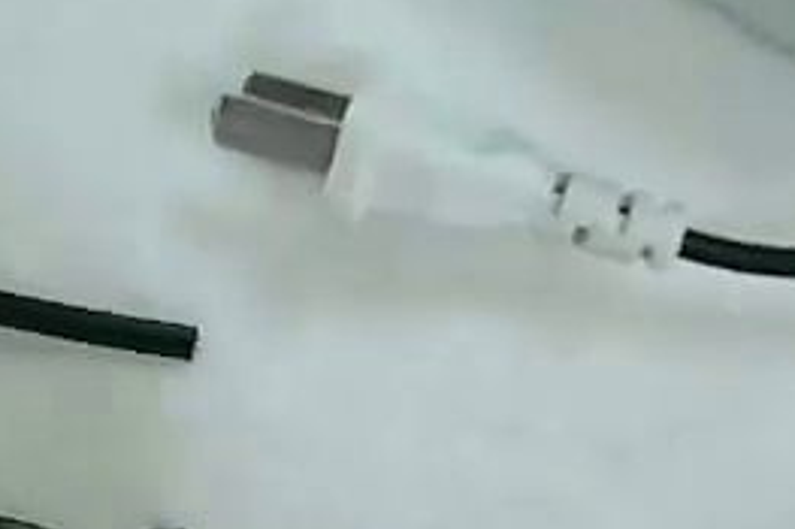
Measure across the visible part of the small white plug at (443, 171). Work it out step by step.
Physical span ~ 5.2 cm
Edges: (214, 130), (684, 214)
Span in pixels = sqrt((684 - 214)**2 + (214 - 130)**2) = 477 px
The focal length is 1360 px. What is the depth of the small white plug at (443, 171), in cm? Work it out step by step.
Distance from the camera = focal length * physical span / span in pixels = 1360 * 5.2 / 477 = 14.8 cm
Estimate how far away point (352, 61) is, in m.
0.166
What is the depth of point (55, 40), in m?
0.172
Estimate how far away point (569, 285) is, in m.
0.163
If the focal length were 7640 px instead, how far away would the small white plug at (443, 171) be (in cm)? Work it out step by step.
Distance from the camera = focal length * physical span / span in pixels = 7640 * 5.2 / 477 = 83.3 cm
